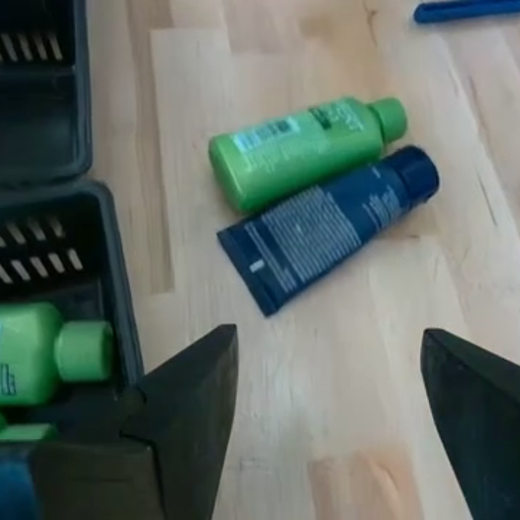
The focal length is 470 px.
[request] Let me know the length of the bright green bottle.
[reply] 103 millimetres
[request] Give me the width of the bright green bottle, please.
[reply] 35 millimetres
